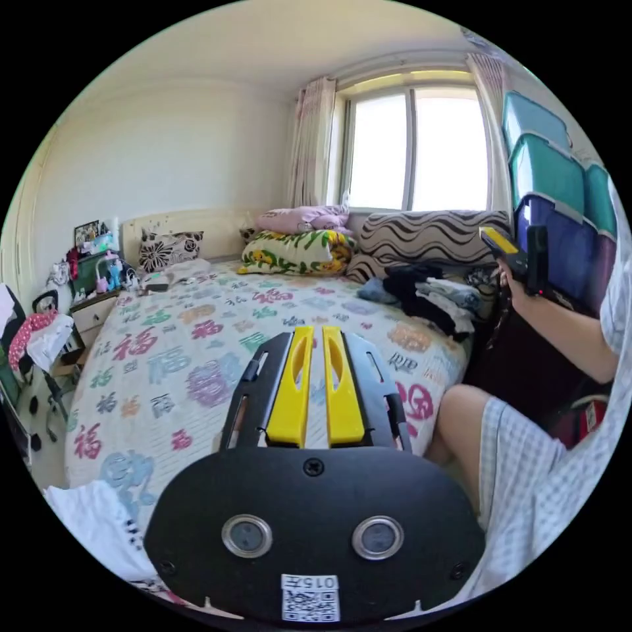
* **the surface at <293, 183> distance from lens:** 185 cm
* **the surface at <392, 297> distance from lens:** 100 cm
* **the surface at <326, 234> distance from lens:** 126 cm
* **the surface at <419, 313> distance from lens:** 86 cm
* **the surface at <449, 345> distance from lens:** 66 cm
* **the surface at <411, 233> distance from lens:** 106 cm
